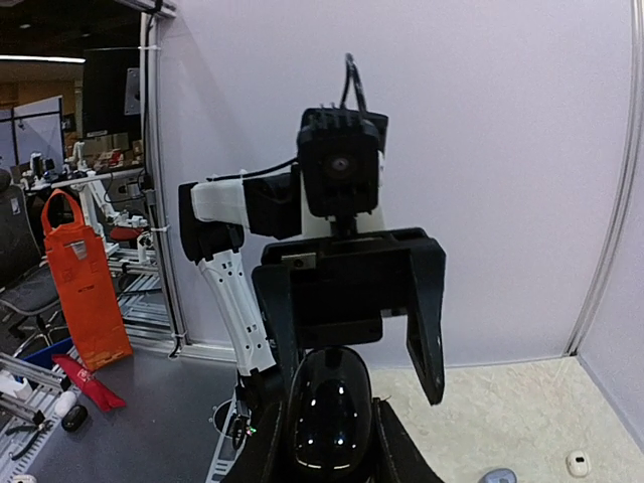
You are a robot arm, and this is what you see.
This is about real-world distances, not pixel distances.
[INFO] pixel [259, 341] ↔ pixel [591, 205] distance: 749 mm
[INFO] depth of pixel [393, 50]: 529 mm
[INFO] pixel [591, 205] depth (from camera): 611 mm
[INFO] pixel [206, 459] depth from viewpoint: 472 mm
